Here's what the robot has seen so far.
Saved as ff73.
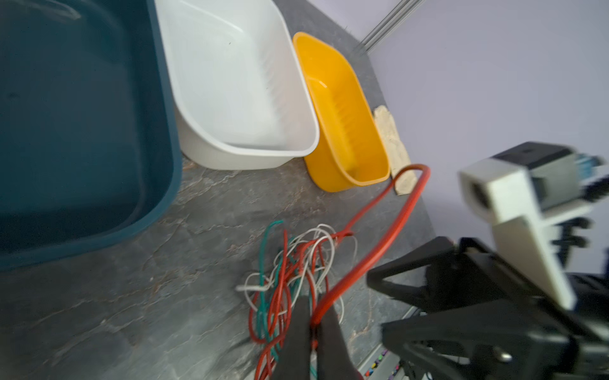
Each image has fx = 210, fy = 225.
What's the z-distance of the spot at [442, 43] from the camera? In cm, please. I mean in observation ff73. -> Roughly 62.8 centimetres from the viewpoint.
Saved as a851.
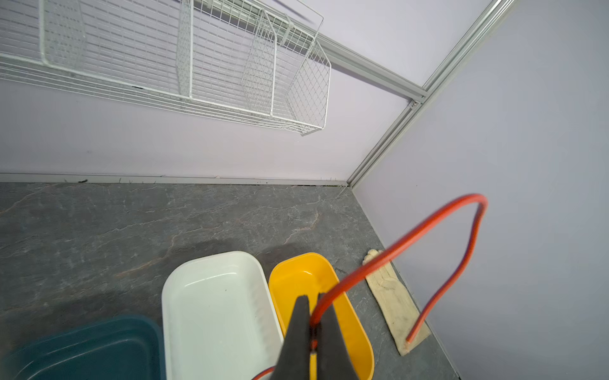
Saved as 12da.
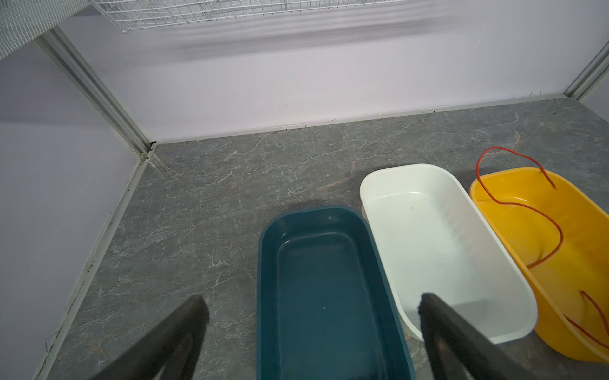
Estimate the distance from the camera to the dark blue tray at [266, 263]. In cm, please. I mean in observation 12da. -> 32.3 centimetres.
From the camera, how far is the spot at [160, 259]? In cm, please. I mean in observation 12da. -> Close to 37.7 centimetres.
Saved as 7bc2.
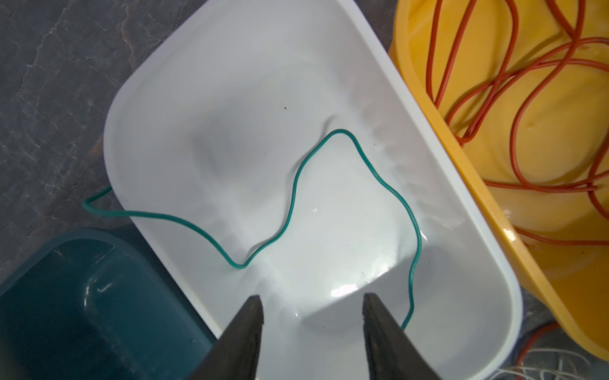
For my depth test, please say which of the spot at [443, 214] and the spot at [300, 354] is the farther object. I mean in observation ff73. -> The spot at [443, 214], I'd say.
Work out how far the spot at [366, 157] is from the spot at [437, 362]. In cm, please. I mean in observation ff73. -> I get 32.1 centimetres.
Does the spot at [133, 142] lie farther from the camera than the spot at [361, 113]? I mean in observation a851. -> No
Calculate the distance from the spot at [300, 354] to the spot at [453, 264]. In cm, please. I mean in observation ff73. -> Around 17.0 centimetres, point to point.
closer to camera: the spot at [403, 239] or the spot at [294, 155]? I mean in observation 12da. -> The spot at [403, 239] is in front.
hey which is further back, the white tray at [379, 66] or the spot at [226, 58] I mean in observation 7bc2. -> The spot at [226, 58] is the farther one.
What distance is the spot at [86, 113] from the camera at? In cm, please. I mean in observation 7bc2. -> 19.1 centimetres, roughly.
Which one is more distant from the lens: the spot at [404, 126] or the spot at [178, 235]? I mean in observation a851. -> The spot at [404, 126] is more distant.
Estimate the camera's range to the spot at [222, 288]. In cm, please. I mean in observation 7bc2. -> 14.6 centimetres from the camera.
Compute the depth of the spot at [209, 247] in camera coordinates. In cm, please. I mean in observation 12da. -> Roughly 38.4 centimetres from the viewpoint.
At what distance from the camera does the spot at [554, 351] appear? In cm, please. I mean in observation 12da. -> It's roughly 27.2 centimetres from the lens.
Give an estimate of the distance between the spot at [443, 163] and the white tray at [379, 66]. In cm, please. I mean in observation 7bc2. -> They're about 5.6 centimetres apart.
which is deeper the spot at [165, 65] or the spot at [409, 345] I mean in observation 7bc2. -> The spot at [165, 65] is farther.
